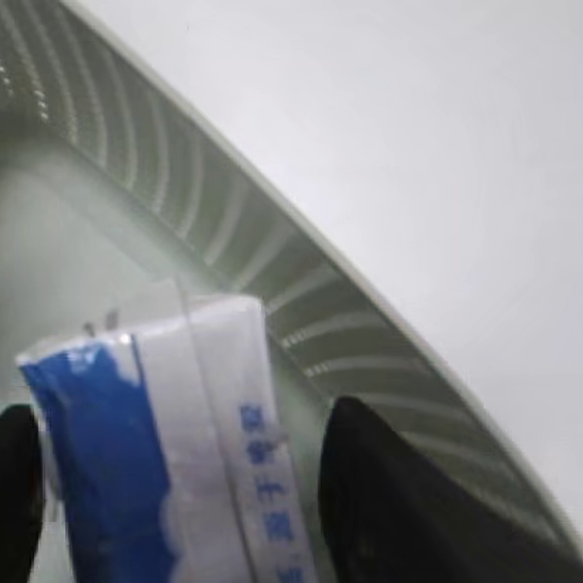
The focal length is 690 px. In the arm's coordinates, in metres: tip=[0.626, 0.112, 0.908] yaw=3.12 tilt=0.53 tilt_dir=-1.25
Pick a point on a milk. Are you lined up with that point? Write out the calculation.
Milk: pixel (119, 468)
Spot straight below the gripper: (185, 460)
Offset right in the picture ≈ -0.007 m
Offset up in the picture ≈ 0.001 m
Picture right, in the arm's axes = (cos(yaw), sin(yaw)) = (cos(3.12), sin(3.12)) = (-1.000, 0.022)
Picture up, in the arm's axes = (-sin(yaw), cos(yaw)) = (-0.022, -1.000)
Move = offset right × picture right + offset up × picture up = -0.007 × (-1.000, 0.022) + 0.001 × (-0.022, -1.000) = (0.007, -0.001) m
Goal = tip + move = (0.626, 0.112) + (0.007, -0.001) = (0.633, 0.111) m
Length of the move = √(0.007² + (-0.001)²) = 0.007 m
Lined up (within 0.02 m)? 0.007 < 0.02, so yes
